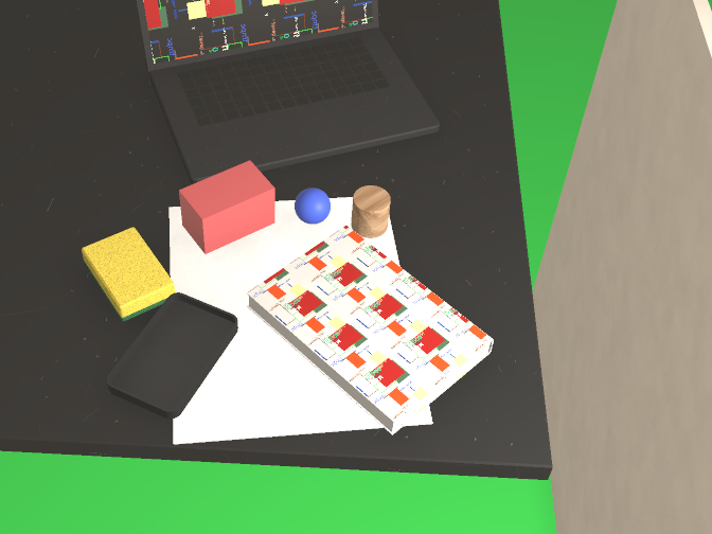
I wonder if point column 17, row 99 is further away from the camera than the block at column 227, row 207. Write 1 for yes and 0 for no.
1
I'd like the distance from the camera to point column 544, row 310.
7.1 feet
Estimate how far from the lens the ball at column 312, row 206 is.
3.9 feet
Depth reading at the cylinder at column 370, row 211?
3.9 feet
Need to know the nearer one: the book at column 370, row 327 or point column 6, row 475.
the book at column 370, row 327
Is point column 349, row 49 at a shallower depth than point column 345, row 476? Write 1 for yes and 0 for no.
1
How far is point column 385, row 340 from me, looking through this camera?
3.6 feet
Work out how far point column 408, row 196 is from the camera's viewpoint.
4.2 feet
